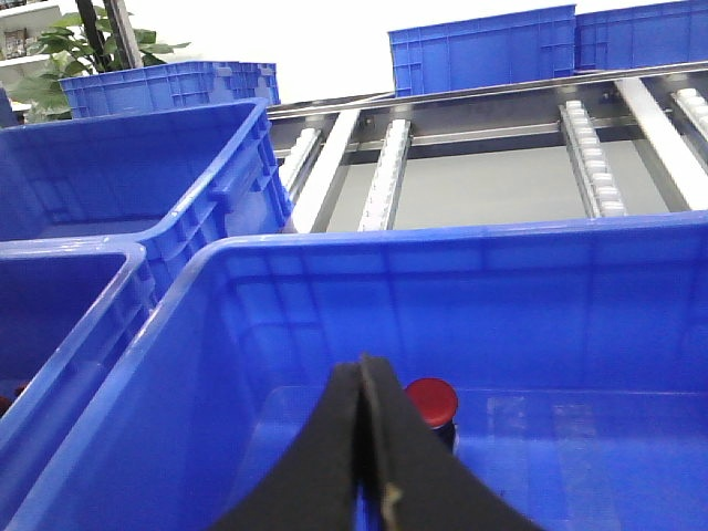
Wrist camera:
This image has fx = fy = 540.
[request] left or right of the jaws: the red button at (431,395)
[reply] right
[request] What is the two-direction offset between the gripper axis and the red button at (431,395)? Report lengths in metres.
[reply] right: 0.052 and down: 0.154
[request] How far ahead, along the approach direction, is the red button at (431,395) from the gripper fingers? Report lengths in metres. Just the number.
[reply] 0.222
